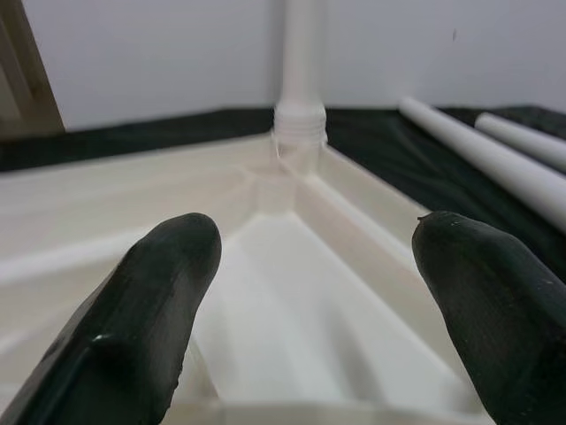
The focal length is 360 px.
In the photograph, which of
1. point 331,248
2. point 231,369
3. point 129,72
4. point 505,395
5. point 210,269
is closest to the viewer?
point 505,395

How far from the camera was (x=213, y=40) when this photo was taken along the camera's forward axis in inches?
16.38

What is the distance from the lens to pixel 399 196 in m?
0.269

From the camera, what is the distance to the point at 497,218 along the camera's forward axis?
0.305m

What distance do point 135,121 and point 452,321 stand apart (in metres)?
0.442

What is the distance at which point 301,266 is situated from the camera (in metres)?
0.252

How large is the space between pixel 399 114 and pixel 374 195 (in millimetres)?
285

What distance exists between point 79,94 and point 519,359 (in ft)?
1.543

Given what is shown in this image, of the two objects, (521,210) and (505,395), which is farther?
(521,210)

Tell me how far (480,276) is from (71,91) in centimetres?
46.1

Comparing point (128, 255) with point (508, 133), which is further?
point (508, 133)

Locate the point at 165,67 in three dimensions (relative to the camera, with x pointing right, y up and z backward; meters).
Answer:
(-0.142, 0.169, -0.417)

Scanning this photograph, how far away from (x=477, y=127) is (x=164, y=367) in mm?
538

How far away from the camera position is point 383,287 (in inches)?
8.96

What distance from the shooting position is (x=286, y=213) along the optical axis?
0.962ft

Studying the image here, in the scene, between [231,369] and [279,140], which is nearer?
[231,369]

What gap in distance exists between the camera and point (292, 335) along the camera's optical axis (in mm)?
200

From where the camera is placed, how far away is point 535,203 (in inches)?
11.97

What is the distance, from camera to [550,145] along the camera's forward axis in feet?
1.274

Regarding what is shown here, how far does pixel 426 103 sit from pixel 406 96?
0.039 m

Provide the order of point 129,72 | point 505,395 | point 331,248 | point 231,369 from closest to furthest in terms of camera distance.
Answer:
point 505,395, point 231,369, point 331,248, point 129,72

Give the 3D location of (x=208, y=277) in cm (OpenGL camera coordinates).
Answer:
(-2.0, -1.7, -9.4)

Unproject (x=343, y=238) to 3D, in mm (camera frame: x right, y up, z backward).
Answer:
(41, -19, -258)
